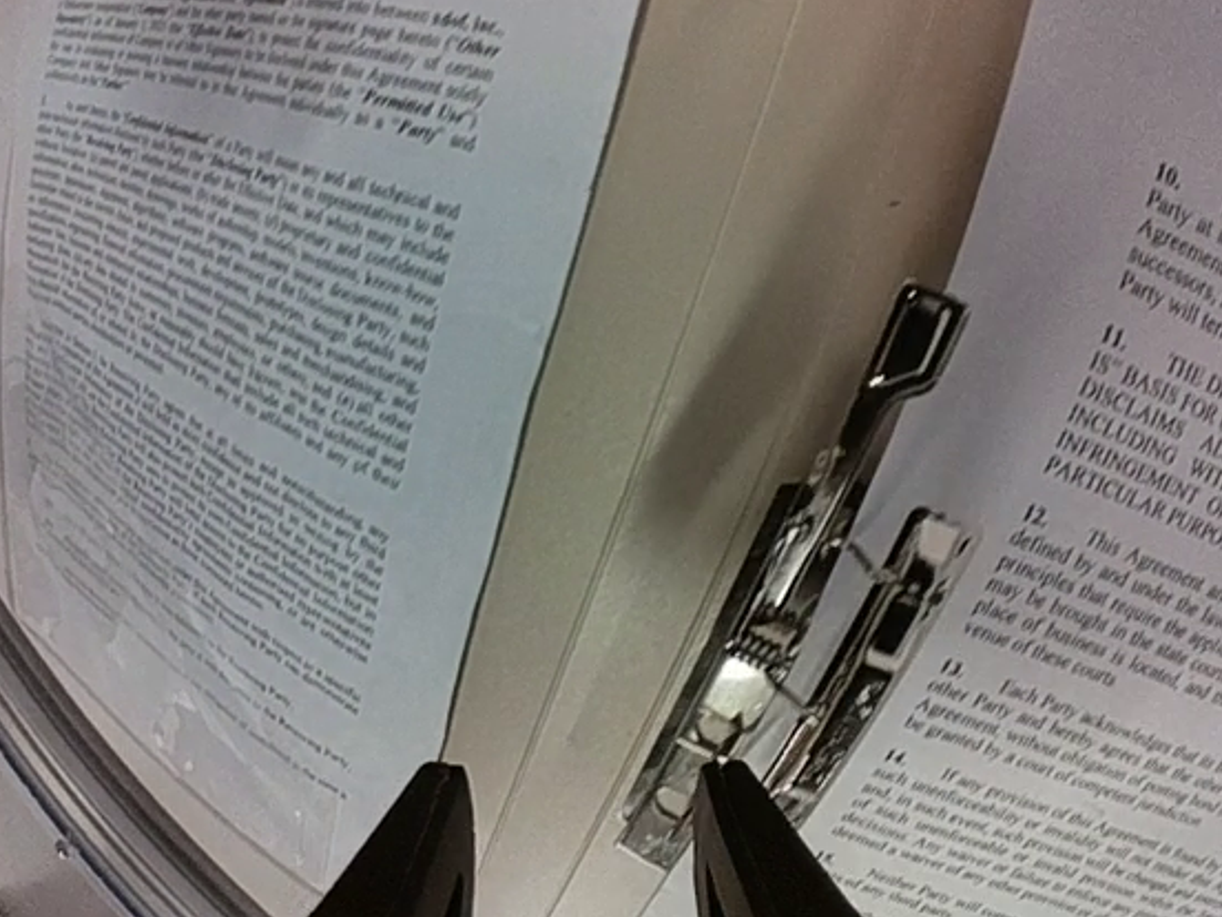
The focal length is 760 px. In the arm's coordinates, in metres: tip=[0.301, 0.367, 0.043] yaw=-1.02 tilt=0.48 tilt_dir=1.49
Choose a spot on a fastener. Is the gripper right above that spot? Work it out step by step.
Fastener: at (806, 608)
Where the gripper would land: (680, 651)
Gap right in the image ≈ 0.022 m
Gap up in the image ≈ 0.012 m
Image right, in the arm's axes = (cos(yaw), sin(yaw)) = (cos(-1.02), sin(-1.02)) = (0.523, -0.852)
Image up, in the arm's axes = (-sin(yaw), cos(yaw)) = (0.852, 0.523)
Move = gap right × image right + gap up × image up = 0.022 × (0.523, -0.852) + 0.012 × (0.852, 0.523) = (0.022, -0.012) m
New position = tip + move = (0.301, 0.367) + (0.022, -0.012) = (0.323, 0.355) m
Length of the move = √(0.022² + (-0.012)²) = 0.025 m
Lined up (within 0.02 m)? 0.025 ≥ 0.02, so no
